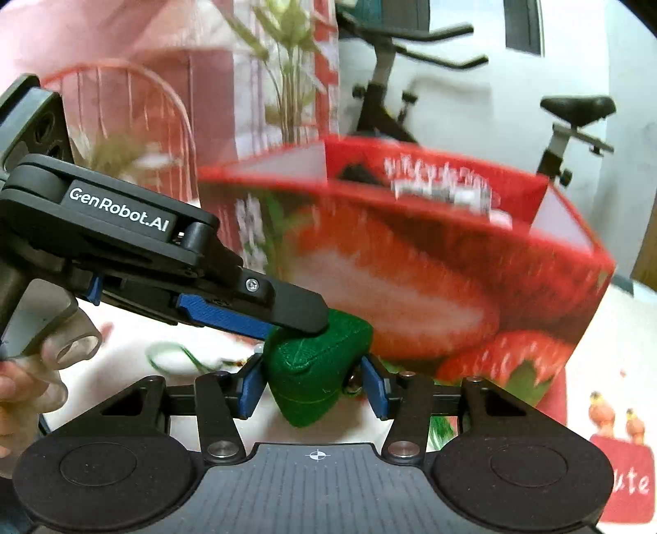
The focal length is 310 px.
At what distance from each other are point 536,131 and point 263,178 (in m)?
1.120

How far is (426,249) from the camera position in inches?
6.42

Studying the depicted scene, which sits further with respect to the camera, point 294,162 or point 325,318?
point 294,162

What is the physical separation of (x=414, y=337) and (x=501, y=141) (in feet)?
3.542

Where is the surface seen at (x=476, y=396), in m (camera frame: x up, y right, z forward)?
(-0.033, 0.049, 0.081)

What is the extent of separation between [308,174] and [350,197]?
8.85 inches

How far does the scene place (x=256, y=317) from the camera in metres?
0.124

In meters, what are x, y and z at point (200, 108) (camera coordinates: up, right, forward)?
(0.345, -0.223, 0.489)

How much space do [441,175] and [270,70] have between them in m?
0.511

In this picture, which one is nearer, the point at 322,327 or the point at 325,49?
the point at 322,327

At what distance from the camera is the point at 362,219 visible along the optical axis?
0.175 metres

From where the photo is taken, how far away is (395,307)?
0.636 ft

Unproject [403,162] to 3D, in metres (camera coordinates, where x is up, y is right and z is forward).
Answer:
(0.155, 0.109, 0.349)

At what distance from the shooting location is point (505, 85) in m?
0.764

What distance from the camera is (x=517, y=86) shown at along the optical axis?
73.8cm

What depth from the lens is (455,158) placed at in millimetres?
313

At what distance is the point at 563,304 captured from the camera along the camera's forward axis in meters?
0.129

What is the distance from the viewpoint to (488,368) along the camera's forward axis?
177mm

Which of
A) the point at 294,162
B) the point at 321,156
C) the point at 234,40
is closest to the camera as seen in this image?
the point at 294,162

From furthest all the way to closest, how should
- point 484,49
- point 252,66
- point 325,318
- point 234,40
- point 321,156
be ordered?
point 484,49 → point 252,66 → point 234,40 → point 321,156 → point 325,318

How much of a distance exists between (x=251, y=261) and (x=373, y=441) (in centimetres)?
16.3

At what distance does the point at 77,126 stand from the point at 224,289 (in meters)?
0.458
